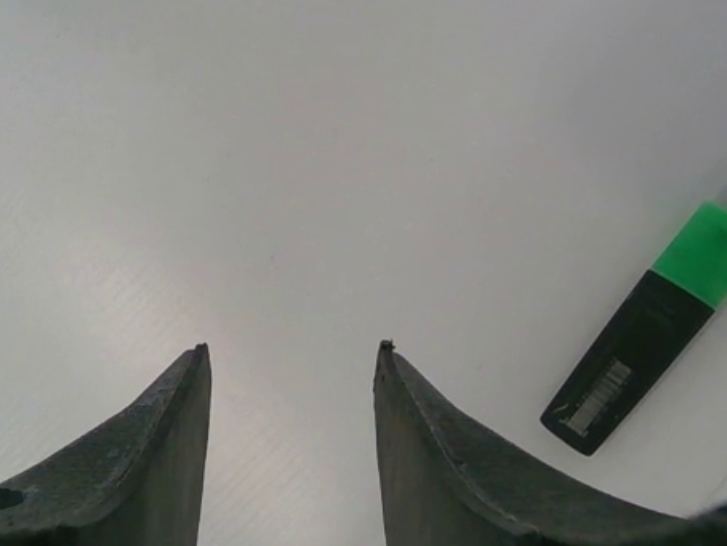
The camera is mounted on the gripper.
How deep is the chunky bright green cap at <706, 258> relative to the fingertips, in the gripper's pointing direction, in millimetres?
Looks like 86 millimetres.
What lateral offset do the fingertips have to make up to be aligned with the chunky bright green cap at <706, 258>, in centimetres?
Looks like 15.2 centimetres right.
